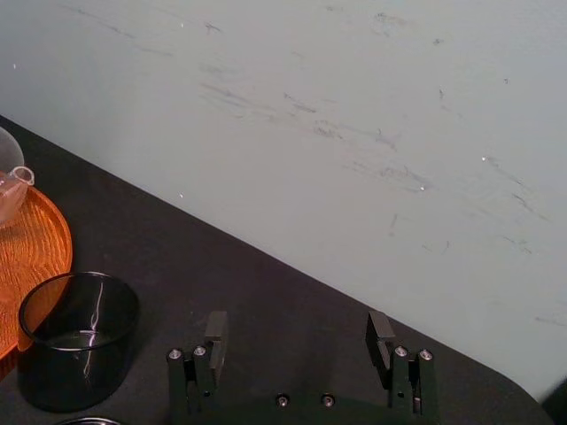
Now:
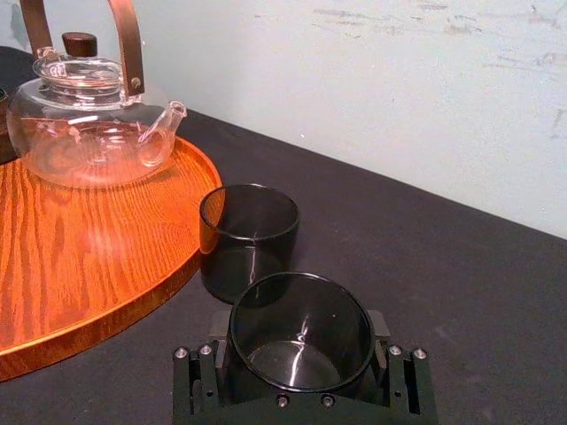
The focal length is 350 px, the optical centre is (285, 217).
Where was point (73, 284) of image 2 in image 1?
out of view
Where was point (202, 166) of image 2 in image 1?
[56, 226]
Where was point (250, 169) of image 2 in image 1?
[115, 231]
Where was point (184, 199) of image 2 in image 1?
[23, 268]
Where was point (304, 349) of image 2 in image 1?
out of view
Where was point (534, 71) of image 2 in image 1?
[379, 179]
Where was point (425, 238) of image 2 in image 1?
[279, 320]
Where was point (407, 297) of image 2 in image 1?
[247, 390]
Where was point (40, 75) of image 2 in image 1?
out of view
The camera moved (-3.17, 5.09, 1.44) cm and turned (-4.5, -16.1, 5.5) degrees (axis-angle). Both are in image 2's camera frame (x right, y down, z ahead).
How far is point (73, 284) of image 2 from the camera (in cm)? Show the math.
In image 1: out of view, so can't triangulate
Depth ≈ 22.6 cm
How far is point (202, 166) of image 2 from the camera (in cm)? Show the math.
In image 1: (56, 226)
Lens distortion: small
Corrected for the turn = (56, 226) rotated by (4.5, 16.1, -5.5) degrees = (178, 214)
Parallax in y = 214 - 166 = 48 px
Pixels from centre = 214 - 217 = -3 px
Depth = (focal length · move down - pixels from centre · move ahead) / parallax = (350 · 5.09 - (-3) · 1.44) / 48 = (1781.5 - (-4.32)) / 48 = 1785.82 / 48 = 37.2 cm
